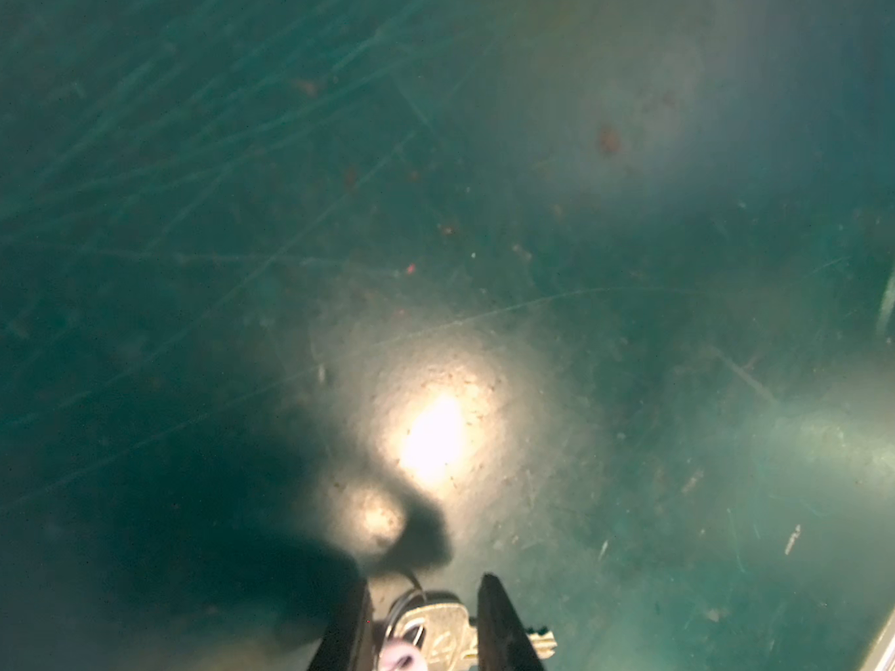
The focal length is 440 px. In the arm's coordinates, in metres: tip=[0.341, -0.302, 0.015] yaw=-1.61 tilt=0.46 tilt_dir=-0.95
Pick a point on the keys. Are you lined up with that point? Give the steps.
Keys: pixel (440, 635)
Where the gripper would land: (407, 580)
Offset right in the image: about 0.009 m
Offset up in the image: about -0.016 m
Image right, in the arm's axes = (cos(yaw), sin(yaw)) = (cos(-1.61), sin(-1.61)) = (-0.039, -0.999)
Image up, in the arm's axes = (-sin(yaw), cos(yaw)) = (0.999, -0.039)
Move = offset right * image right + offset up * image up = 0.009 * (-0.039, -0.999) + (-0.016) * (0.999, -0.039) = (-0.016, -0.008) m
Target = tip + move = (0.341, -0.302) + (-0.016, -0.008) = (0.325, -0.310) m
Distance to move = sqrt((-0.016)^2 + (-0.008)^2) = 0.018 m
Lined up (within 0.02 m)? 0.018 < 0.02, so yes
